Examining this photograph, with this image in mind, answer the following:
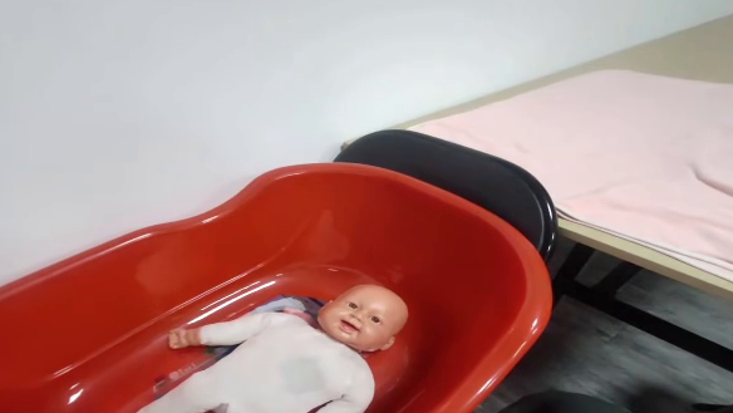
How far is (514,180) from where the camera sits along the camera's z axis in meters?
0.517

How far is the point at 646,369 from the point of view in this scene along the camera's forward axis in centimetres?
103.7

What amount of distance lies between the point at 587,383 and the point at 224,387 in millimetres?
1002

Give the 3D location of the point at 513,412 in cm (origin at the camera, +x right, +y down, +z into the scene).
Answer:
(21.7, 39.0, 50.7)

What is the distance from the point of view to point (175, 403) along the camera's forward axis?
41.4 centimetres

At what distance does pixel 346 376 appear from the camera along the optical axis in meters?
0.444

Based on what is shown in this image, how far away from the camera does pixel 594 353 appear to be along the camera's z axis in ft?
3.524

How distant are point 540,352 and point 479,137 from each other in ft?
2.647

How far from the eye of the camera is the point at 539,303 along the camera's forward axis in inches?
15.64

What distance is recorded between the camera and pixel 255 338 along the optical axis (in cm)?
48.9

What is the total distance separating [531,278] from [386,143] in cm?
34.5

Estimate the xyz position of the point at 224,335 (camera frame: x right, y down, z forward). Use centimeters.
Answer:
(-20.3, 23.7, 52.0)

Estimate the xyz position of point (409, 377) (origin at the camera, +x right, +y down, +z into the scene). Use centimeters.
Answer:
(6.0, 30.1, 48.2)

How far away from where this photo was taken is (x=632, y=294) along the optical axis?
1322mm

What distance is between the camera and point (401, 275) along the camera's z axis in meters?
0.541

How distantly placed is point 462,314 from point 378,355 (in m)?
0.146
